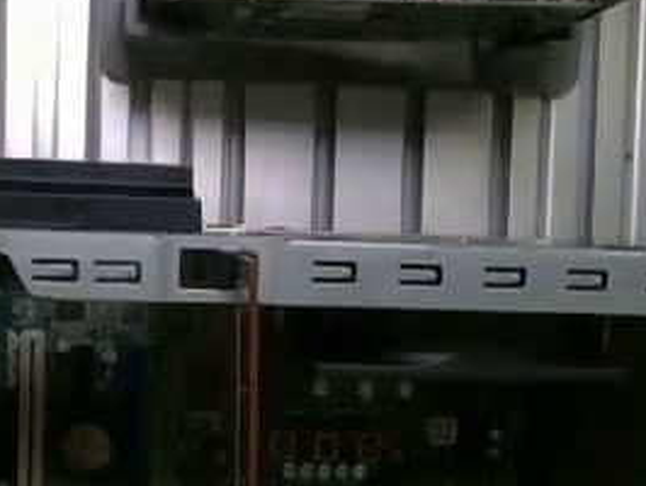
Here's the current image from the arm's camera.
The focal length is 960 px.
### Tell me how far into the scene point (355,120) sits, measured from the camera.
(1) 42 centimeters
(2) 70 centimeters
1

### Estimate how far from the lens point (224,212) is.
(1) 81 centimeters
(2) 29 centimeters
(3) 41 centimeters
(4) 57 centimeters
3

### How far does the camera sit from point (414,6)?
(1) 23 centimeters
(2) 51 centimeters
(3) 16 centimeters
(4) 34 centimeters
4

